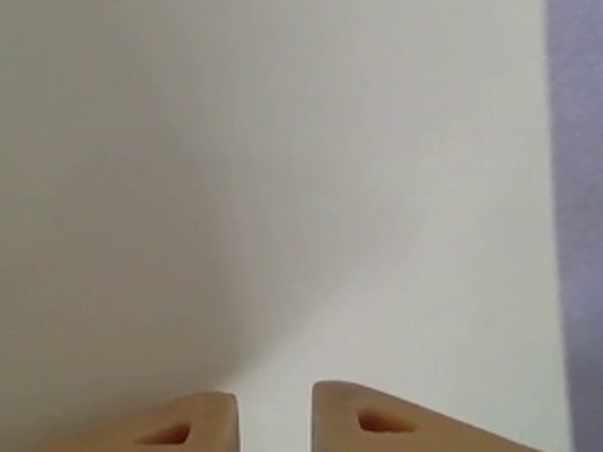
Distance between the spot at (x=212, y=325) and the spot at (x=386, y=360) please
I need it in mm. around 35mm
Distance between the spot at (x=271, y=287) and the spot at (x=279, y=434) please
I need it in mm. around 23mm
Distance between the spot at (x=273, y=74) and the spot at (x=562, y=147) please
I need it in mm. around 66mm
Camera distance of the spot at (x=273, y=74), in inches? around 3.8in
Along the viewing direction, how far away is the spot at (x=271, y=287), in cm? around 10.8cm
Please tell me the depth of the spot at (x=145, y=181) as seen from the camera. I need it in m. around 0.090m
